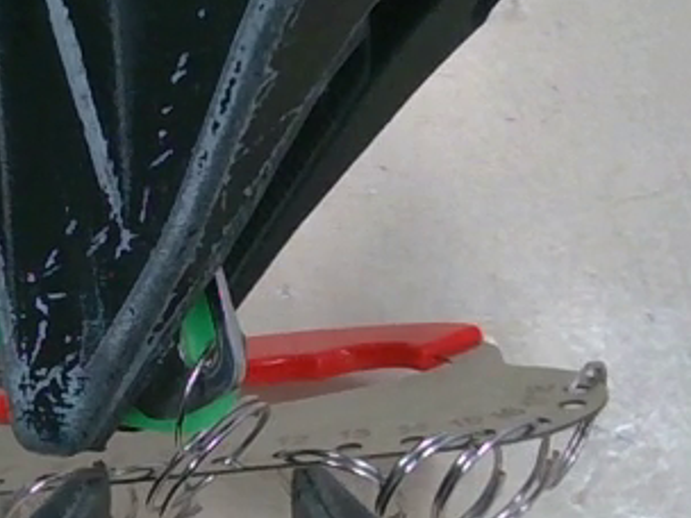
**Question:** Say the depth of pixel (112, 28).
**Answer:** About 4.5 in

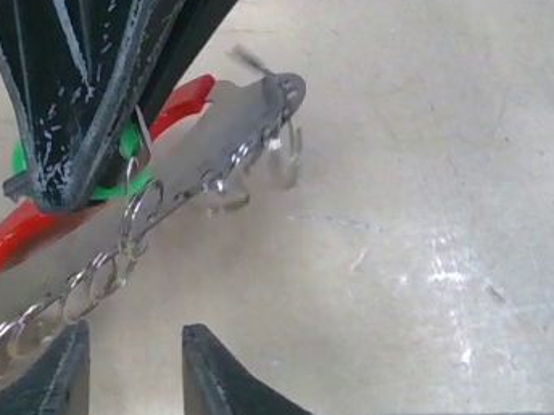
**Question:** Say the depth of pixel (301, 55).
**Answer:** About 12.4 in

